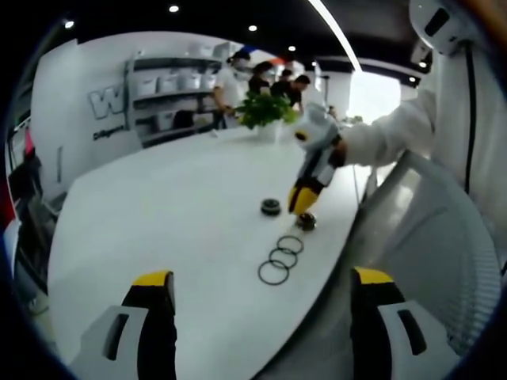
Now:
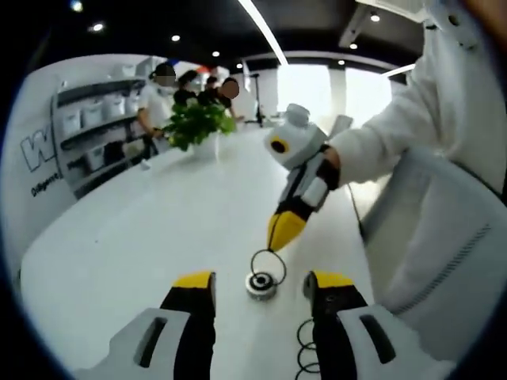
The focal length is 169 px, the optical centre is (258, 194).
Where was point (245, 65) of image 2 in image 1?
[317, 65]
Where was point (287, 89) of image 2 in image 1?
[358, 96]
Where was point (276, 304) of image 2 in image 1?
[275, 223]
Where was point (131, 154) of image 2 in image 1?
[199, 124]
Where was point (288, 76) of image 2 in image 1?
[361, 83]
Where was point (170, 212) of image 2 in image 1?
[229, 166]
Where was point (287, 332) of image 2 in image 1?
[273, 238]
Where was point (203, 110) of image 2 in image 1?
[271, 100]
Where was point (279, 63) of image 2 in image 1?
[353, 69]
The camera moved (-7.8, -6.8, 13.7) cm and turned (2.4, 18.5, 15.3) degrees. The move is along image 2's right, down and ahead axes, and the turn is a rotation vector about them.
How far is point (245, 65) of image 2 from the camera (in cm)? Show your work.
Same point in image 1: (317, 65)
Lens distortion: too large to triangulate
Estimated depth ≈ 163.7 cm
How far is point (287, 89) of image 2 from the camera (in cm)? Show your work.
Same point in image 1: (358, 96)
Lens distortion: too large to triangulate
Estimated depth ≈ 436.8 cm
